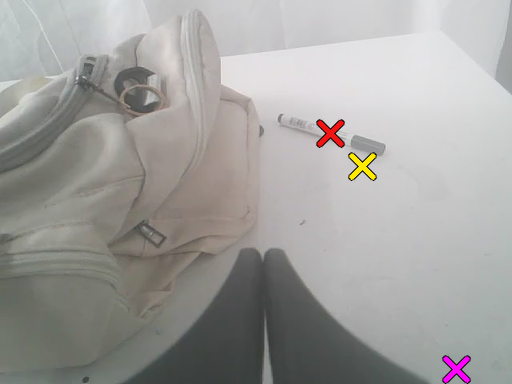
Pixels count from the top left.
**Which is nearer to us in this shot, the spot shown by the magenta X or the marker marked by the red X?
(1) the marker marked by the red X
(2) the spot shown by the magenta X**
2

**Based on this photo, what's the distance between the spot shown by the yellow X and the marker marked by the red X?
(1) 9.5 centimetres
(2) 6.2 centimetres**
2

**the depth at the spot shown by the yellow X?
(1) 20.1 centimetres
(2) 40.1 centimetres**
2

